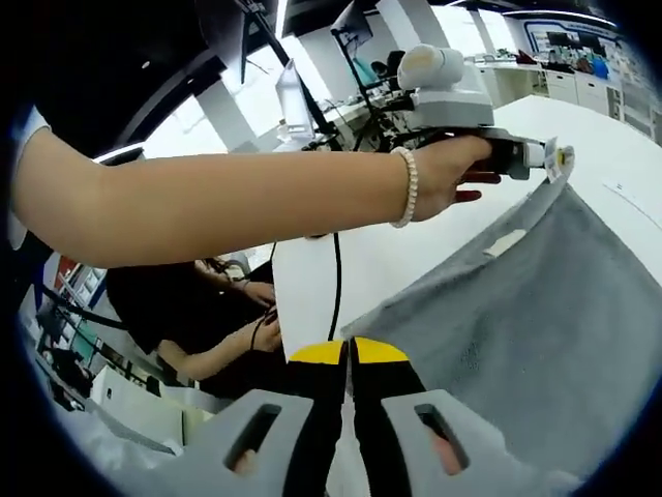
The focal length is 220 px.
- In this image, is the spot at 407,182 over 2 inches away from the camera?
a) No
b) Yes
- b
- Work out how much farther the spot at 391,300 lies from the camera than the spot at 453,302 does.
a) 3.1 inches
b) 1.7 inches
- b
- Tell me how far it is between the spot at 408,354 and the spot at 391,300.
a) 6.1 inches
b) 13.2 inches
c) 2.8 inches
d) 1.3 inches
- c
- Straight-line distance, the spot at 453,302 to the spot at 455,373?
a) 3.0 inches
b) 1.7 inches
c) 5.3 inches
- a
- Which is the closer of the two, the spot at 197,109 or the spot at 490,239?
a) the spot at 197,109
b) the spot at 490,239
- b
